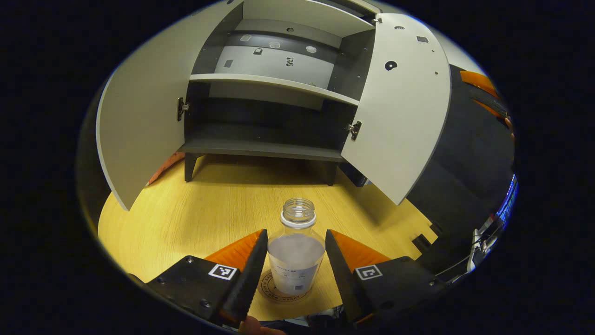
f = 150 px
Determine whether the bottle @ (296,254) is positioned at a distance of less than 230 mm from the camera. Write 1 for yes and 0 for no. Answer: 1
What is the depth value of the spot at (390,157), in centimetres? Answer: Around 26.7 cm.
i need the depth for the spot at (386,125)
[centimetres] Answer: Around 27.2 cm.
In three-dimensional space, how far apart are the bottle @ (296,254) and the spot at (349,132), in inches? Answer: ~14.4 in
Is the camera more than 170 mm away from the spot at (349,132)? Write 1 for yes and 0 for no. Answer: 1
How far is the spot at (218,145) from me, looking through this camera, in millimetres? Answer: It's roughly 299 mm from the lens.
